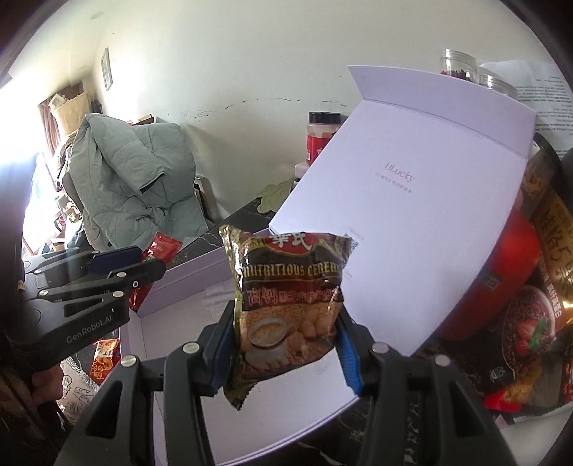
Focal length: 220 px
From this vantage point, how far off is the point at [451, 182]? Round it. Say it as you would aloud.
six inches

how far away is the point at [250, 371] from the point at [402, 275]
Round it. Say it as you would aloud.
five inches

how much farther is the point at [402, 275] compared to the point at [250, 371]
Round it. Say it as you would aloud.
three inches

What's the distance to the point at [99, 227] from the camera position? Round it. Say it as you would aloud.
twenty-two inches

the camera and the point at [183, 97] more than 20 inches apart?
yes

